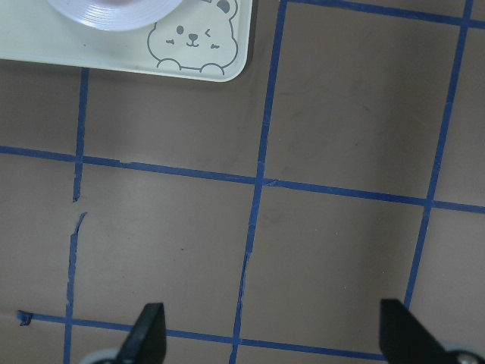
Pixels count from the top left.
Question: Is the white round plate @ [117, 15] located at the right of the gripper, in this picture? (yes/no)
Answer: No.

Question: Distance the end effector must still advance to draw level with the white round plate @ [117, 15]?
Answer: 31 cm in the pointing direction.

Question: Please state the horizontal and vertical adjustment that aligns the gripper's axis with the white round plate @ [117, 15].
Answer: Go 17 cm left and 24 cm up.

